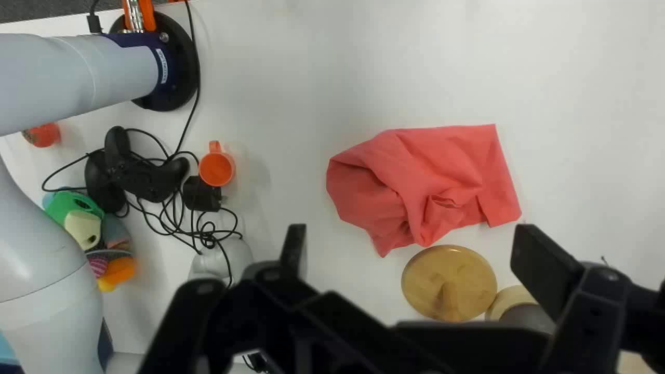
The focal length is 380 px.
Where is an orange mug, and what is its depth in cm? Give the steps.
Location: (217, 167)
Edge pixels: (208, 185), (225, 152)
Span in the image = √((225 − 208)² + (185 − 152)²) = 37 px
Actual span ≈ 6.4 cm
Depth = focal length × actual span / span in the image = 380 × 6.4 / 37 = 65.7 cm
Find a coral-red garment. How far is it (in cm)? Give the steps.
Location: (426, 178)
Edge pixels: (336, 208), (505, 160)
Span in the image = √((505 − 336)² + (208 − 160)²) = 176 px
Actual span ≈ 26.6 cm
Depth = focal length × actual span / span in the image = 380 × 26.6 / 176 = 57.4 cm
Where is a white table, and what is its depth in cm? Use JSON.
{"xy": [291, 78], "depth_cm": 61.0}
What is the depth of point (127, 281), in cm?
88.2
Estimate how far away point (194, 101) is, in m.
0.66
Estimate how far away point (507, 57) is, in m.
0.53
